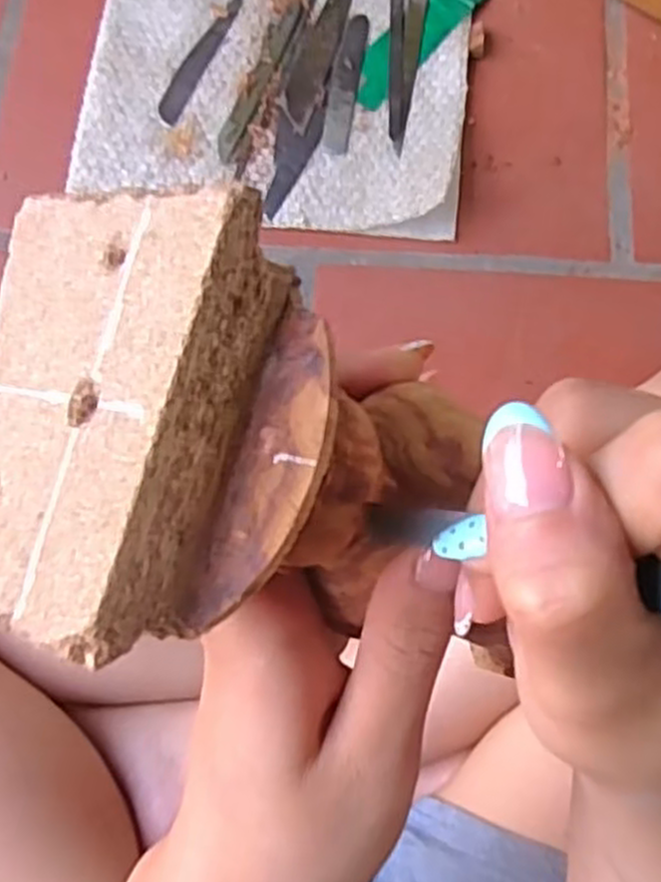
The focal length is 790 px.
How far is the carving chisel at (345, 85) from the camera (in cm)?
66.1
